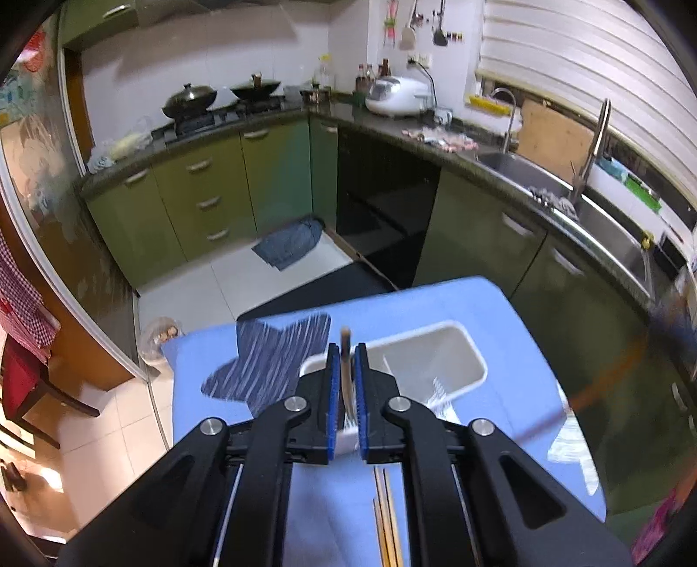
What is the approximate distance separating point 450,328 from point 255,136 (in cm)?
136.1

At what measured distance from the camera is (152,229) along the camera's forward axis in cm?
113.4

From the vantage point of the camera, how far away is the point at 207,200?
124.7 cm

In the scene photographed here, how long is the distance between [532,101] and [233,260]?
72.85 inches

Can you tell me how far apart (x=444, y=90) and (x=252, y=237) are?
1.437 metres

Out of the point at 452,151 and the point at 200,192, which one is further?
the point at 200,192

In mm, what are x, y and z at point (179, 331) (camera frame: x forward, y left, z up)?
(1021, 743, -201)

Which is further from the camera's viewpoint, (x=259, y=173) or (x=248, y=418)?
(x=259, y=173)

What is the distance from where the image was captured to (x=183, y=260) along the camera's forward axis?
54.56 inches

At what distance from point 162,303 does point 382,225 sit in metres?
1.298

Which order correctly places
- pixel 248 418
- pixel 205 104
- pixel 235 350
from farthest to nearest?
pixel 205 104 > pixel 235 350 > pixel 248 418

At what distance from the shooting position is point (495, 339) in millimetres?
391

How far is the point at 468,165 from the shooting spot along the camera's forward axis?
2.327ft

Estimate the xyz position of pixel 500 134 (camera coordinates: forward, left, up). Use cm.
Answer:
(95.8, -72.9, 71.6)

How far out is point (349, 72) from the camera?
1395 millimetres

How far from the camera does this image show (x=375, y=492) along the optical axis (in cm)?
24.5

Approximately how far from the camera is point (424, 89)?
1050 millimetres

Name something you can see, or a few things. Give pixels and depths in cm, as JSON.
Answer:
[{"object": "white rectangular plastic utensil holder", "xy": [440, 362], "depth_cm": 24.3}, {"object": "blue-covered worktop", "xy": [514, 331], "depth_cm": 40.2}, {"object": "dark blue striped cloth", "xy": [270, 362], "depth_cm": 36.2}]
